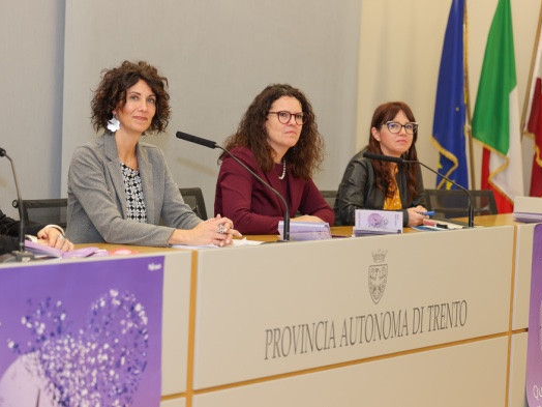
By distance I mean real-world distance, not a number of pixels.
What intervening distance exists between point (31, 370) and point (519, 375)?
2043 millimetres

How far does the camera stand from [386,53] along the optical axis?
6381 millimetres

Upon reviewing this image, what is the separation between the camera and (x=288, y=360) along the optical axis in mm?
2663

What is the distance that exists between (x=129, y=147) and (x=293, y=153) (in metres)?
0.86

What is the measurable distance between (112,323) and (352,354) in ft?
2.97

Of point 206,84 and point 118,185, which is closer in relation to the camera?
point 118,185

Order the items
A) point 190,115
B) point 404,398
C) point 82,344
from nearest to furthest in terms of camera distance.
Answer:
point 82,344 → point 404,398 → point 190,115

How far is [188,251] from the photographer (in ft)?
7.93

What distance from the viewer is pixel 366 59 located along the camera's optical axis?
629cm

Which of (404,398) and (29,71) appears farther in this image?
(29,71)

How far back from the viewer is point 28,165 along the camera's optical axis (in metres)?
4.46

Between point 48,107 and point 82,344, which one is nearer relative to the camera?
point 82,344

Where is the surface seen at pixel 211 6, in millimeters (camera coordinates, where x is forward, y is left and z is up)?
(5032, 331, 1092)

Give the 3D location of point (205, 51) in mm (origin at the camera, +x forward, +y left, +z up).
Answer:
(5007, 363, 841)

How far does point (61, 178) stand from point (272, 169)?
1241 millimetres

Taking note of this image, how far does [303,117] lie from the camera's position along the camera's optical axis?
4.01 meters

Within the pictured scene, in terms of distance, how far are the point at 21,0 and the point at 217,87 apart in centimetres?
121

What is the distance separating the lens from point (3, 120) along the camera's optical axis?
432 centimetres

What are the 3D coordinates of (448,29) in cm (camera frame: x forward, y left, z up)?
(629, -122, 120)

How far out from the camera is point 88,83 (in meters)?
4.52

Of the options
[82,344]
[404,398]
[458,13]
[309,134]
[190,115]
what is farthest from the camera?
[458,13]

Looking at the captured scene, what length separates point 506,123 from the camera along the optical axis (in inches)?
244

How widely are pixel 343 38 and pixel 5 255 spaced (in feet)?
12.5
